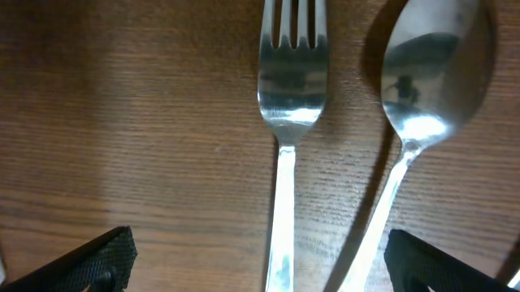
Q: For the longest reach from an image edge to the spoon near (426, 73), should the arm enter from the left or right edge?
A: Left.
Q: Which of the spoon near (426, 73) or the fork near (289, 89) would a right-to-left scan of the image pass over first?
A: The spoon.
